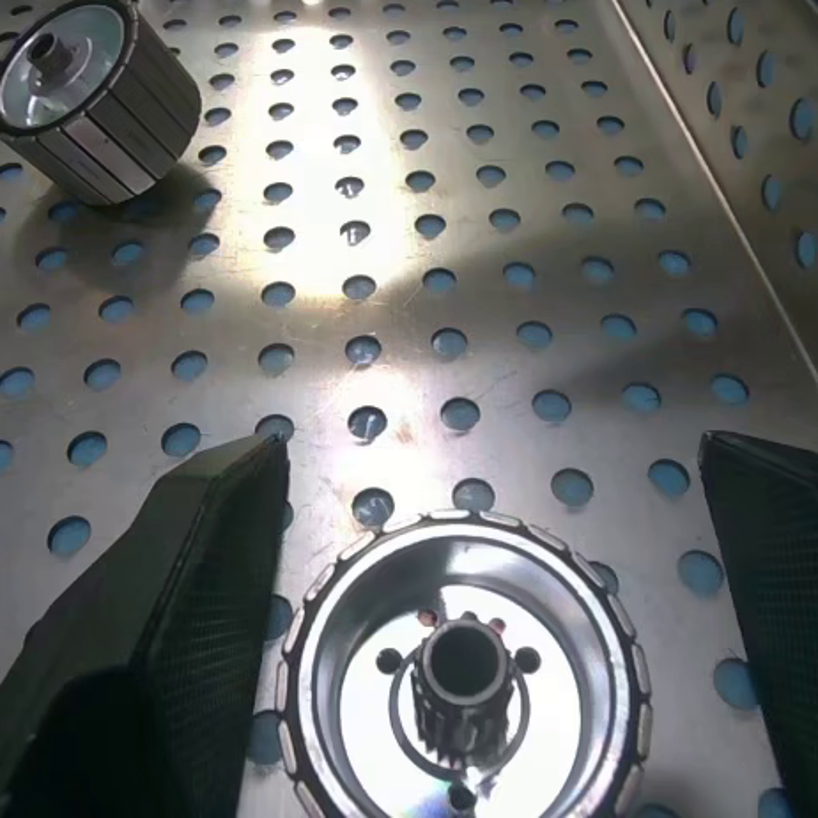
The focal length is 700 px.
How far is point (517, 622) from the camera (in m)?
0.09
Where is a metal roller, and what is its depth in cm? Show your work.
Pixel: (89, 96)
Edge pixels: (33, 164), (159, 39)
Span in the image = √((159 - 33)² + (164 - 39)²) = 177 px
Physical span ≈ 3.5 cm
Distance = focal length × physical span / span in the image = 700 × 3.5 / 177 = 13.8 cm
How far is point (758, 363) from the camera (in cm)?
12.5
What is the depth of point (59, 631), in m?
0.06
